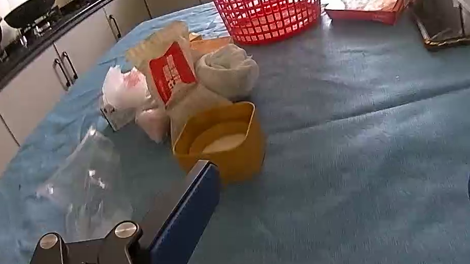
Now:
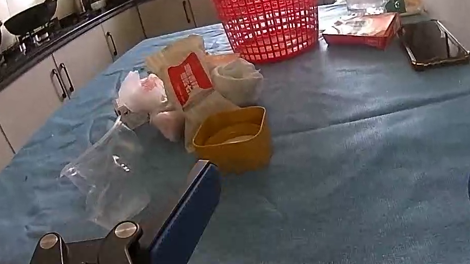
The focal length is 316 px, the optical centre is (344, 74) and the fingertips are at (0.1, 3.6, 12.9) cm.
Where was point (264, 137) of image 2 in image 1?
[253, 140]
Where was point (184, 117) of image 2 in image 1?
[169, 116]
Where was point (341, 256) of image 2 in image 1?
out of view
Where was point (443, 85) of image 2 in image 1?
[461, 68]
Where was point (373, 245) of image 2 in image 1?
out of view
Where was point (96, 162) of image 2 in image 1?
[76, 176]
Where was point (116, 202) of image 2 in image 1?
[96, 218]
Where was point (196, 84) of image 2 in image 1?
[179, 79]
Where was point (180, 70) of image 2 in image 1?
[162, 63]
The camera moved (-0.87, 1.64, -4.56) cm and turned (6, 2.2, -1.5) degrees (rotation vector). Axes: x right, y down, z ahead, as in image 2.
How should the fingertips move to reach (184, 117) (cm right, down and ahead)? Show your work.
In image 1: (169, 116)
Lens distortion: too large to triangulate
Estimated depth: about 28.8 cm
Right of the camera: about -16.2 cm
Down from the camera: about 4.4 cm
Offset = (right, down, depth) - fingertips = (-16.2, 4.4, 28.8) - (0.1, 3.6, 12.9) = (-16.3, 0.8, 15.9) cm
Between the fingers? no
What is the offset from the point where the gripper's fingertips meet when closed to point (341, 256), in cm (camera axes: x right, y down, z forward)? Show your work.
In image 1: out of view, so can't triangulate
Estimated depth: about 16.8 cm
Right of the camera: about -0.2 cm
Down from the camera: about 11.0 cm
Offset = (right, down, depth) - fingertips = (-0.2, 11.0, 16.8) - (0.1, 3.6, 12.9) = (-0.3, 7.4, 3.9) cm
Between the fingers? no
